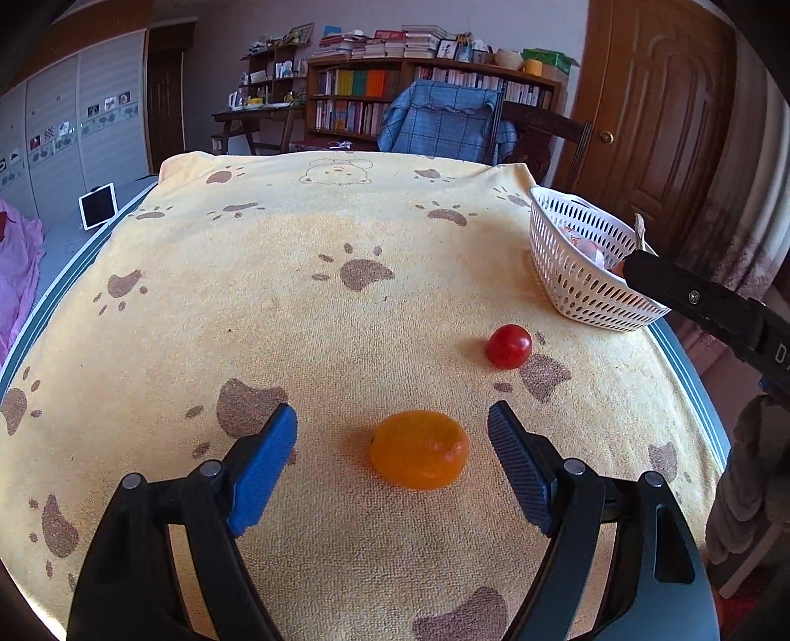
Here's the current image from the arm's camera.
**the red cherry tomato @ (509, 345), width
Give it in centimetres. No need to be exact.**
3 centimetres

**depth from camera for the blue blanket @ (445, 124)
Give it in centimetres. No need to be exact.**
112 centimetres

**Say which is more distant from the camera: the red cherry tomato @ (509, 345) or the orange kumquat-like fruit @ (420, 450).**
the red cherry tomato

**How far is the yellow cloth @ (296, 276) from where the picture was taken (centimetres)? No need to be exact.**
23 centimetres

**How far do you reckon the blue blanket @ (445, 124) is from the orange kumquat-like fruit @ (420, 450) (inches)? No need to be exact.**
55 inches

